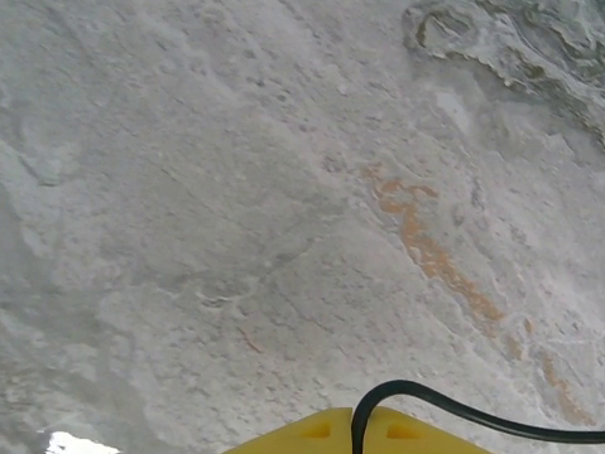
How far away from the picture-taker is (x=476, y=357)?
0.548ft

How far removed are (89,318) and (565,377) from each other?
16.3 cm

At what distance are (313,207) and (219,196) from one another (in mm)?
31

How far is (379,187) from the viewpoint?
169mm

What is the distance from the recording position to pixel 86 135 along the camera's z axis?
161 mm

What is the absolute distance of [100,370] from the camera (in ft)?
0.509

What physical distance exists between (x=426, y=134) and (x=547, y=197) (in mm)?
51

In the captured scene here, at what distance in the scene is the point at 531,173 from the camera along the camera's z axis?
175mm

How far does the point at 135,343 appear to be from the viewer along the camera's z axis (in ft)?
0.515

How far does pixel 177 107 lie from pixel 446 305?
4.37 inches

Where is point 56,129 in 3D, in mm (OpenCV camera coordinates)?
(-75, -30, 160)

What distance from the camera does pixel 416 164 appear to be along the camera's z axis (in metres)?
0.171

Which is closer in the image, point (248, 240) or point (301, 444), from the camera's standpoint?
point (301, 444)

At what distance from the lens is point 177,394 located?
0.514 ft

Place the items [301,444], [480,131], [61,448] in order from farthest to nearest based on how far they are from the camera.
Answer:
[480,131] > [61,448] > [301,444]

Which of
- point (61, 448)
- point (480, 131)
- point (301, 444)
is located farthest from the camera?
point (480, 131)

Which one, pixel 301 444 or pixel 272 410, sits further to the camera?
pixel 272 410

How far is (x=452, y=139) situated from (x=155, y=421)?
13.6 centimetres

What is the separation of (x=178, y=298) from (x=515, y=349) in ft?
0.385

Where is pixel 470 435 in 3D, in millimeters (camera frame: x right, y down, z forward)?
(58, 73, 165)

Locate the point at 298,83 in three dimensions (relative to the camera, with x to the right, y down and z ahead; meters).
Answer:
(-0.001, -0.048, 0.169)

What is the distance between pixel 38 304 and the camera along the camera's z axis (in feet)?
0.509
